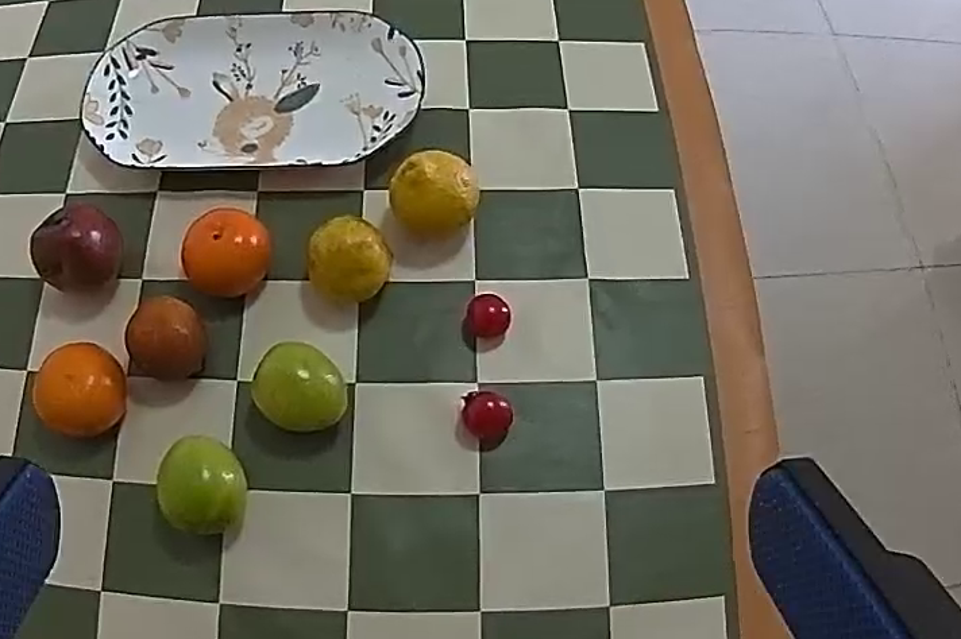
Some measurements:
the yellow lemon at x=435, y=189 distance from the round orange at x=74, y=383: 269 mm
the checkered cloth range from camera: 474 mm
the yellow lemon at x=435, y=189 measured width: 58 mm
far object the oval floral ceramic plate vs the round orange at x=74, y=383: the oval floral ceramic plate
